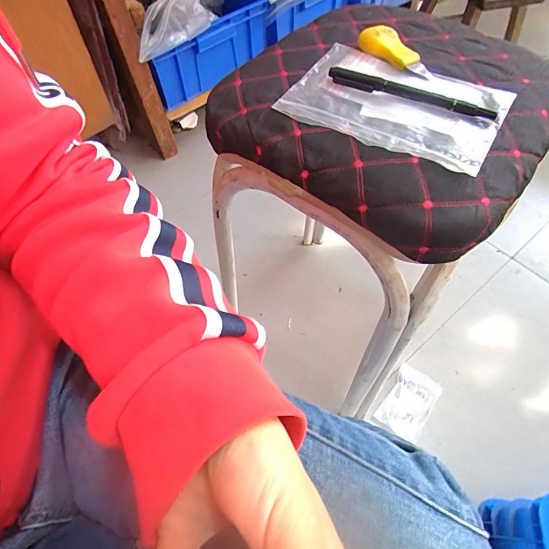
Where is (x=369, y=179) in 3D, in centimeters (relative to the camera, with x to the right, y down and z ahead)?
(7.0, -6.9, 27.2)

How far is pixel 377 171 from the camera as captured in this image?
0.273 metres

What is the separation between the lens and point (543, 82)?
33.7 centimetres

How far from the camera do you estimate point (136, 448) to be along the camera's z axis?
153 mm

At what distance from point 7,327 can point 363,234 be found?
0.845 feet

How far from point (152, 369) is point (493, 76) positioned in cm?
36.7

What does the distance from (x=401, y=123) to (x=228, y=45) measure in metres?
0.765

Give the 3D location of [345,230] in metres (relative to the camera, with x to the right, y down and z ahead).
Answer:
(0.059, -0.036, 0.308)

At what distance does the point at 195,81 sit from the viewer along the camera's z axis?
89.7 cm

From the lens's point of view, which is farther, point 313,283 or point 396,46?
point 313,283

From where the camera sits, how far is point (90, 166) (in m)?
0.244

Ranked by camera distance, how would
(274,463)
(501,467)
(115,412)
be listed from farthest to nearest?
(501,467), (115,412), (274,463)

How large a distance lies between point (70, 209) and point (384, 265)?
23.2 centimetres

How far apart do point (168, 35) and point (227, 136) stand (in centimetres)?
59.8

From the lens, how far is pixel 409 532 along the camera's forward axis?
0.183 m

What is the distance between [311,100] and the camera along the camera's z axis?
0.313 metres

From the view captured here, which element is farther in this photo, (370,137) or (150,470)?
(370,137)

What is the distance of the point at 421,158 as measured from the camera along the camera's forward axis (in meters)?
0.271

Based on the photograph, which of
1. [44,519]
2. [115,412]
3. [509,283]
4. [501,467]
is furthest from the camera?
[509,283]

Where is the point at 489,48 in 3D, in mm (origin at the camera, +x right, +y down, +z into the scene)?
(203, -213, 353)

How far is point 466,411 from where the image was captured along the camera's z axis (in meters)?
0.643

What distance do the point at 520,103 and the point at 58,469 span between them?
0.454m

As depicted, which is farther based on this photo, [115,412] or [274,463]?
[115,412]
